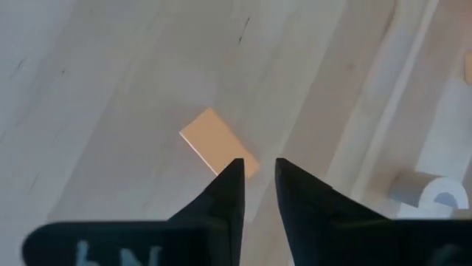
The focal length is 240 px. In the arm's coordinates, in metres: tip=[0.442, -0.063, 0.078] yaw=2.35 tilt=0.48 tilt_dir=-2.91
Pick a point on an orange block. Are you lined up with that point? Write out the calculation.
Orange block: at (219, 142)
Where the gripper would land: (219, 160)
Gap right in the image ≈ -0.003 m
Gap up in the image ≈ 0.014 m
Image right, in the arm's axes = (cos(yaw), sin(yaw)) = (cos(2.35), sin(2.35)) = (-0.703, 0.711)
Image up, in the arm's axes = (-sin(yaw), cos(yaw)) = (-0.711, -0.703)
Move = gap right × image right + gap up × image up = -0.003 × (-0.703, 0.711) + 0.014 × (-0.711, -0.703) = (-0.008, -0.012) m
Target = tip + move = (0.442, -0.063) + (-0.008, -0.012) = (0.434, -0.075) m
Distance to move = √((-0.008)² + (-0.012)²) = 0.014 m
Lined up (within 0.02 m)? 0.014 < 0.02, so yes
